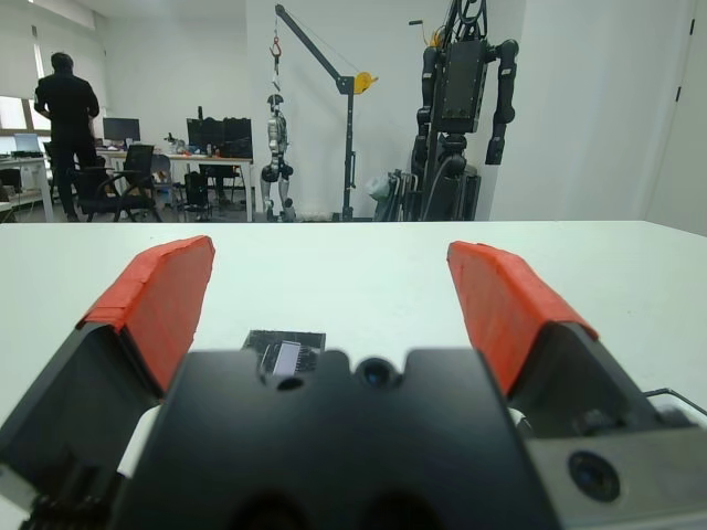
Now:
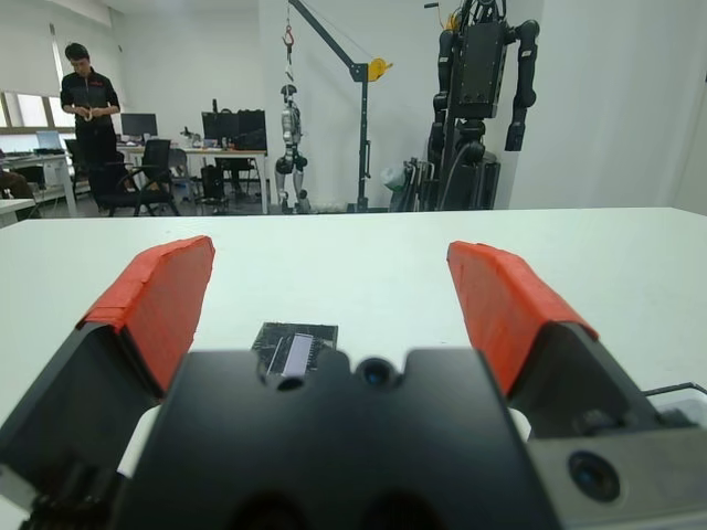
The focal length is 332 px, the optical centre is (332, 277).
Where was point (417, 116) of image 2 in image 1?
[400, 129]
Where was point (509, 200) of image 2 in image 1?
[490, 212]
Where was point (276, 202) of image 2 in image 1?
[261, 210]
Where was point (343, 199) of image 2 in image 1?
[327, 208]
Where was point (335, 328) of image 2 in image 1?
[322, 336]
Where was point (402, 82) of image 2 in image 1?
[387, 95]
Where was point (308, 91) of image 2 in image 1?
[295, 101]
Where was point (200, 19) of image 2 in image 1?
[187, 26]
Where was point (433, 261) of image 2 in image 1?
[422, 268]
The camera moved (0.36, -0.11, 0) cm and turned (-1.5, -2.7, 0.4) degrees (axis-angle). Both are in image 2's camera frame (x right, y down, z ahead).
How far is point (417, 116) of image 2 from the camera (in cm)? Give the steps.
Same point in image 1: (400, 129)
Lens distortion: small
Corrected for the turn = (400, 129) rotated by (1.5, 2.7, -0.4) degrees = (416, 116)
Parallax in x = 416 - 417 = -1 px, too small to triangulate
Estimated depth ≈ 289.9 cm
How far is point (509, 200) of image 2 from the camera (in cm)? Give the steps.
Same point in image 1: (490, 212)
Lens distortion: small
Corrected for the turn = (490, 212) rotated by (1.5, 2.7, -0.4) degrees = (510, 200)
Parallax in x = 510 - 509 = 1 px, too small to triangulate
Estimated depth ≈ 286.5 cm
